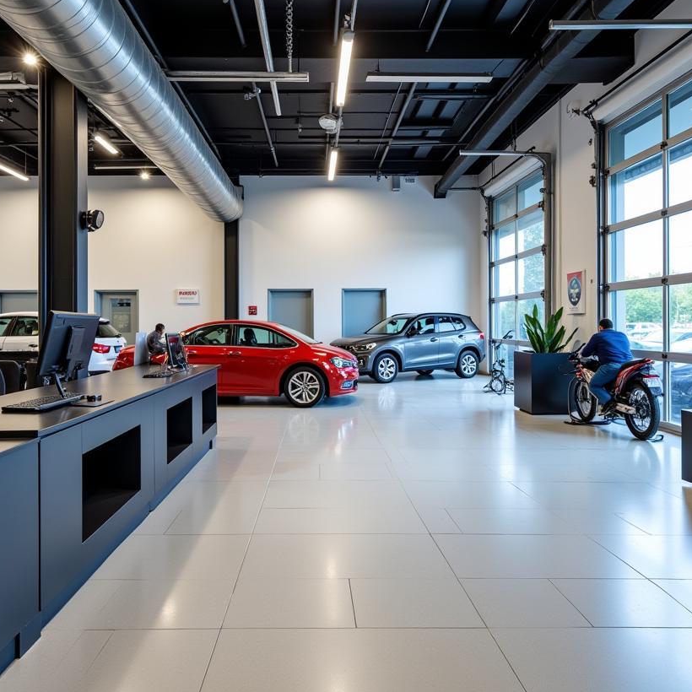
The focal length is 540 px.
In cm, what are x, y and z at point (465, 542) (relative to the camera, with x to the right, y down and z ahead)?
(64, 105, 298)

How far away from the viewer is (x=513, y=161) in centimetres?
1035

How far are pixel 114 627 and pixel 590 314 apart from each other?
7186 millimetres

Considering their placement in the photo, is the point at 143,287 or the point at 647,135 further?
the point at 143,287

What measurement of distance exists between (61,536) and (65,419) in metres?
0.46

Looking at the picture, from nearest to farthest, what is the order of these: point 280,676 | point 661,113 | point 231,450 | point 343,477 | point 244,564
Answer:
point 280,676 → point 244,564 → point 343,477 → point 231,450 → point 661,113

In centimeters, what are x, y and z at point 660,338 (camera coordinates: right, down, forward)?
(355, -9, 630)

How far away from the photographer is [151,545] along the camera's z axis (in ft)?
9.54

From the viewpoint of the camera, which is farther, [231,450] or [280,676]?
[231,450]

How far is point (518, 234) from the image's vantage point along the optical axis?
34.9ft

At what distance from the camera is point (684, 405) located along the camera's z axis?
19.6ft

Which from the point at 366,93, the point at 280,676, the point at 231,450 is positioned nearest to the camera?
the point at 280,676

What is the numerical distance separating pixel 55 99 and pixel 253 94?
2.78 meters

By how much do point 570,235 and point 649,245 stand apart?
5.98ft

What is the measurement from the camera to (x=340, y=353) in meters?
8.01

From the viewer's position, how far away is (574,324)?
8196 mm

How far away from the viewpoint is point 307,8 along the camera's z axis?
235 inches

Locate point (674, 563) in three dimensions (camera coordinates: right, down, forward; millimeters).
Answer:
(1600, 1058, 2756)

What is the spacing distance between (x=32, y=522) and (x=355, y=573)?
55.9 inches

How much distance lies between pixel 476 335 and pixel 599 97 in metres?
5.24

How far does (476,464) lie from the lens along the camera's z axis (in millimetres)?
4618

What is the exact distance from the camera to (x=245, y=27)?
245 inches

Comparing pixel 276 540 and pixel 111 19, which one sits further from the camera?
pixel 111 19
